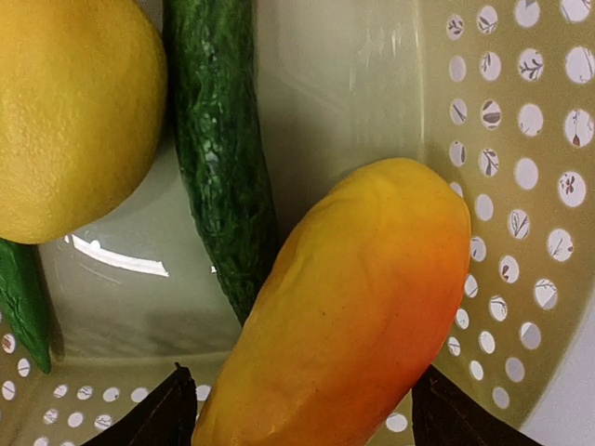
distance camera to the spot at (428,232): 0.079 meters
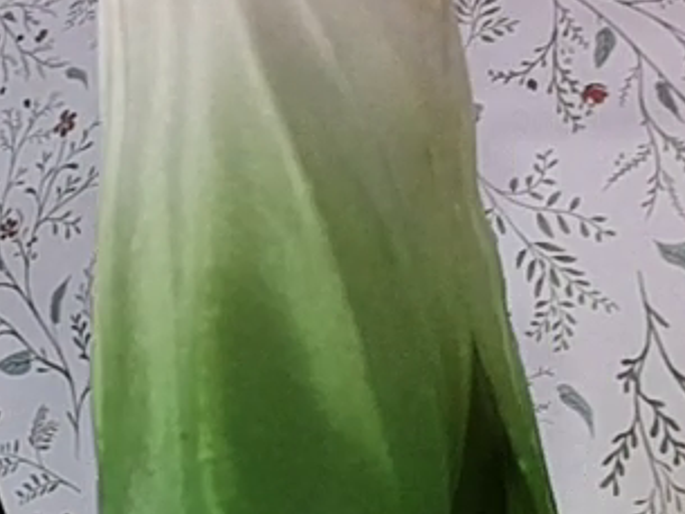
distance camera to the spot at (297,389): 0.070 meters
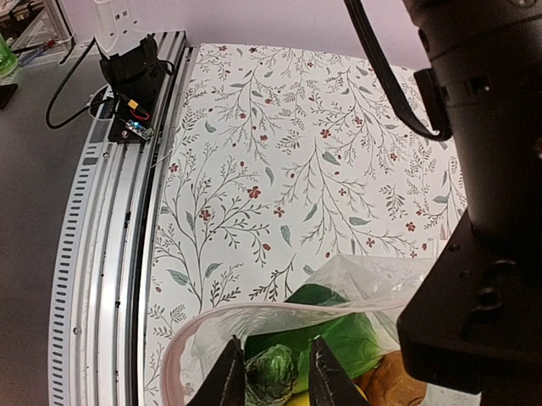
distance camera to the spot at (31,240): 0.343 meters
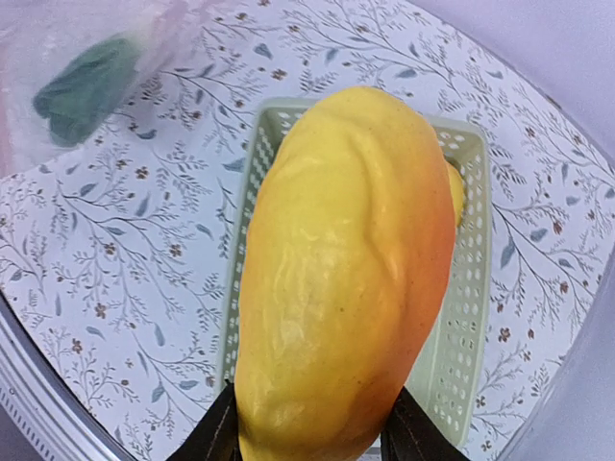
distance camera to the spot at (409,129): 0.079 meters
